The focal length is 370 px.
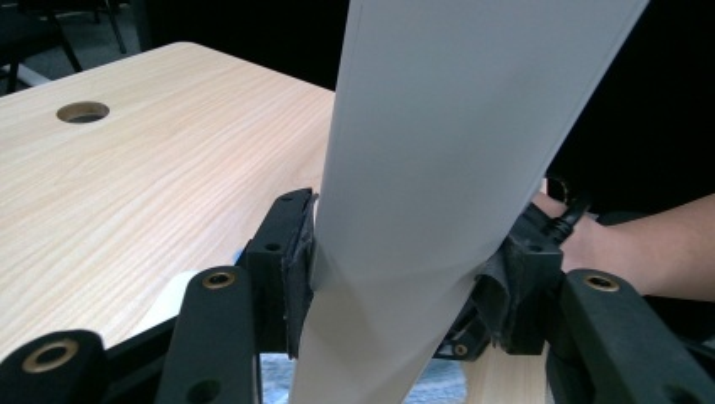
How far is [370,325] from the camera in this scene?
0.319 feet

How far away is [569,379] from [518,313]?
0.049ft

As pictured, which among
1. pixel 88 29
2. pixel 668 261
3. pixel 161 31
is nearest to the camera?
pixel 668 261

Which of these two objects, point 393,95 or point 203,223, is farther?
point 203,223

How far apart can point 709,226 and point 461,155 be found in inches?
11.54

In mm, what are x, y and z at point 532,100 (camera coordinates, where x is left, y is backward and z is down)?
(-30, -62, -17)

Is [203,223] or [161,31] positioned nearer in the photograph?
[203,223]

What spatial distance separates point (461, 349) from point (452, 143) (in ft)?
0.513

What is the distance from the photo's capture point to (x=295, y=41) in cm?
115.8

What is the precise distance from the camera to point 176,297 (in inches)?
10.20

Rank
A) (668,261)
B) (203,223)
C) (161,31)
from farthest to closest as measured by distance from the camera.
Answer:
(161,31)
(203,223)
(668,261)

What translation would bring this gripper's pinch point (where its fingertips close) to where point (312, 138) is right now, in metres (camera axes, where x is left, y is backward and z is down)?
(0.063, -0.329, -0.084)

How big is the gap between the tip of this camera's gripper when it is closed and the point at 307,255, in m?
0.033

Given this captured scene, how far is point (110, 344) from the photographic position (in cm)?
23.0

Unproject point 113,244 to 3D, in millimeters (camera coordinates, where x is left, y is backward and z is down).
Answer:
(190, -284, 33)

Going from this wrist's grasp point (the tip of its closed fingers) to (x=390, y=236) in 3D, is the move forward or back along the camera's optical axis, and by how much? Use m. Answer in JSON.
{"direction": "back", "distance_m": 0.033}

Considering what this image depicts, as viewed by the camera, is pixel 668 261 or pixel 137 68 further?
pixel 137 68

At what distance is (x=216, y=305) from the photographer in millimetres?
63

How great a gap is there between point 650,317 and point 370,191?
0.053 m

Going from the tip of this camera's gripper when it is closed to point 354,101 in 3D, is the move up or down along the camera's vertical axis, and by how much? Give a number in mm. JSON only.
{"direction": "up", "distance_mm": 26}

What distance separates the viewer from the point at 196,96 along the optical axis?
0.470 metres

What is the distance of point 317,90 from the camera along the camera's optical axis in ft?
1.772

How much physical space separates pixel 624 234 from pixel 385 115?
0.795 feet

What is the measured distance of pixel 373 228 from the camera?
0.080m

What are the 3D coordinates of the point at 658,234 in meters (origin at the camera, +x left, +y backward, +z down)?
(-0.204, -0.246, 0.022)

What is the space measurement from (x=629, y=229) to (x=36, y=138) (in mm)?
525

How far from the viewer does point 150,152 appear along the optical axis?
1.230ft
